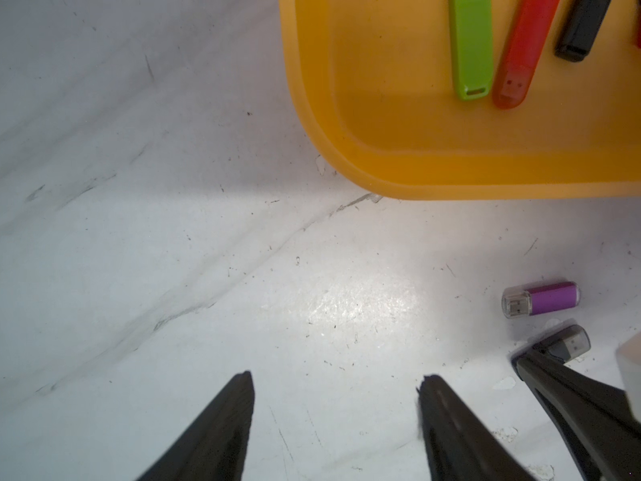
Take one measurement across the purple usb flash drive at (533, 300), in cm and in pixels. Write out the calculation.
Actual span ≈ 5.2 cm
Endpoints: (502, 307), (579, 292)
Span in the image = sqrt((579 - 502)^2 + (307 - 292)^2) = 78 px
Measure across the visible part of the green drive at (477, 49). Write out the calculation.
Actual span ≈ 2.1 cm
Endpoints: (451, 50), (492, 49)
Span in the image = sqrt((492 - 451)^2 + (50 - 49)^2) = 41 px
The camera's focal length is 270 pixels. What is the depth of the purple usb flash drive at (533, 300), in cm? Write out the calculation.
Depth = focal length * actual span / span in the image = 270 * 5.2 / 78 = 18.0 cm
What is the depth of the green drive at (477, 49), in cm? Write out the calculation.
Depth = focal length * actual span / span in the image = 270 * 2.1 / 41 = 13.8 cm
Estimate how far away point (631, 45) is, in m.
0.151
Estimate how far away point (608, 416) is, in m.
0.135
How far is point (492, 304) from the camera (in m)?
0.192
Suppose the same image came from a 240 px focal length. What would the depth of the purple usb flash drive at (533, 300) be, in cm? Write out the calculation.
Depth = focal length * actual span / span in the image = 240 * 5.2 / 78 = 16.0 cm
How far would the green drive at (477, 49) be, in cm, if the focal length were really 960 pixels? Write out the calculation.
Depth = focal length * actual span / span in the image = 960 * 2.1 / 41 = 49.2 cm
